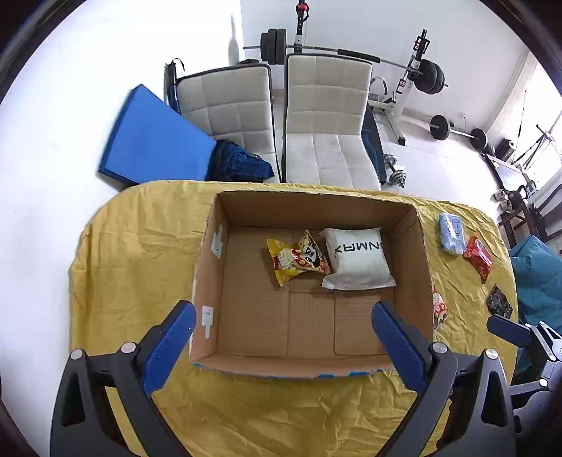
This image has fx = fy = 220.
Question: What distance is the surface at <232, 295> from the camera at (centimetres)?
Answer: Approximately 34.5 cm.

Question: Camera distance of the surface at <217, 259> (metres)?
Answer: It's roughly 0.332 m from the lens.

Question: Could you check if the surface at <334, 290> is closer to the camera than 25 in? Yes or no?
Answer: Yes

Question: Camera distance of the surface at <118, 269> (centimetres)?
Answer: Maybe 34.5 cm.

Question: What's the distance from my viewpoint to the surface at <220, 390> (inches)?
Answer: That's 11.0 in.

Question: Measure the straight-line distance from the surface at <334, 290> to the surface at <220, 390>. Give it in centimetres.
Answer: Around 25.7 cm, point to point.

